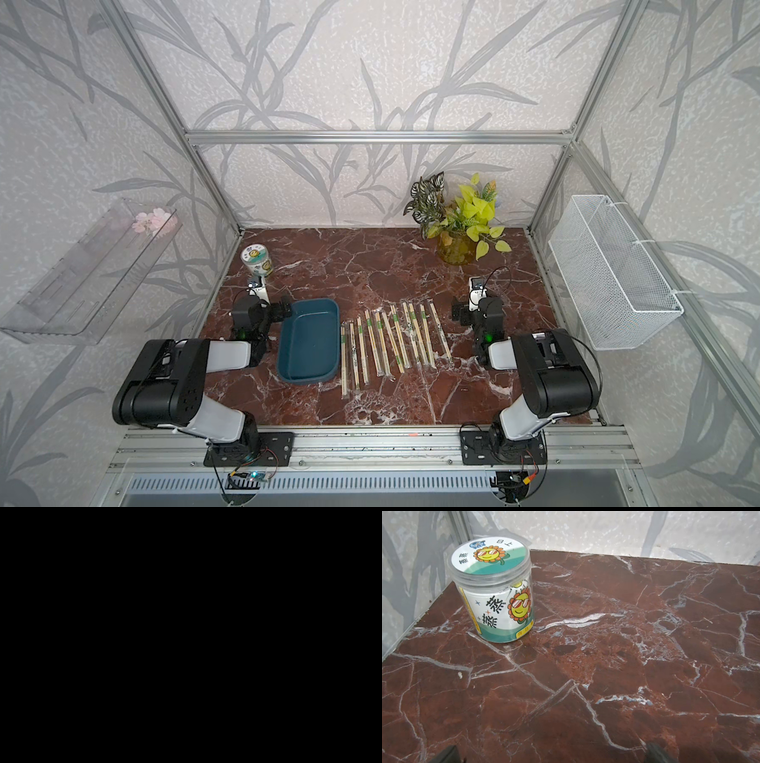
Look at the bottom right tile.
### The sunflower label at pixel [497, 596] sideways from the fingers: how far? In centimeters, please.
Best guess: 5.3 cm left.

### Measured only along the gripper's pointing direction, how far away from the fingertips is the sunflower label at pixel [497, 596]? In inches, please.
About 4.9 in along the axis.

